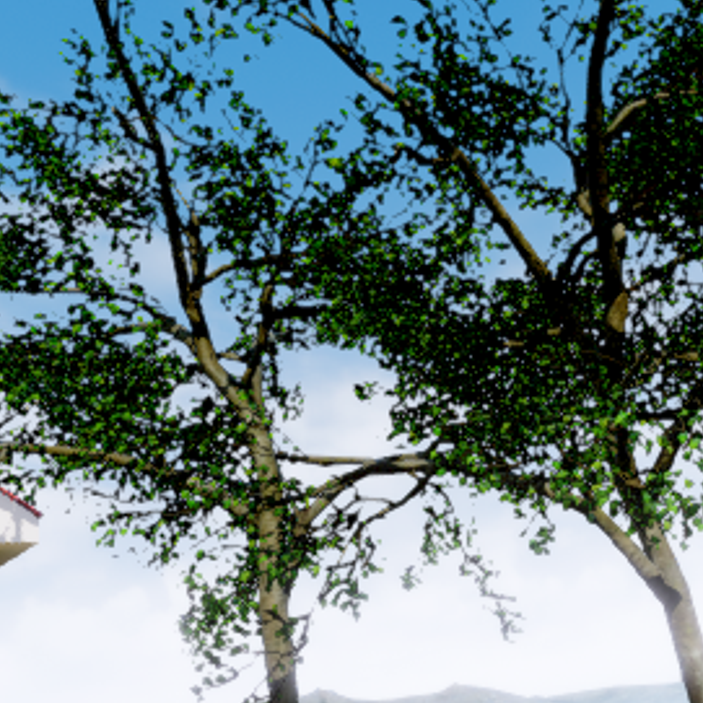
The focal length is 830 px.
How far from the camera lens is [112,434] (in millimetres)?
16837

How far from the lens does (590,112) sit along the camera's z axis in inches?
628

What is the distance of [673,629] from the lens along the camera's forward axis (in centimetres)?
1498

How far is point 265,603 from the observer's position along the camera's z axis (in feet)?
88.6

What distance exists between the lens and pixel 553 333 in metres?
19.7

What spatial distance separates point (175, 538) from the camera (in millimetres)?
17390

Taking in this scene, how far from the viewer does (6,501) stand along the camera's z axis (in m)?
7.29

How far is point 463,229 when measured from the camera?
27542mm
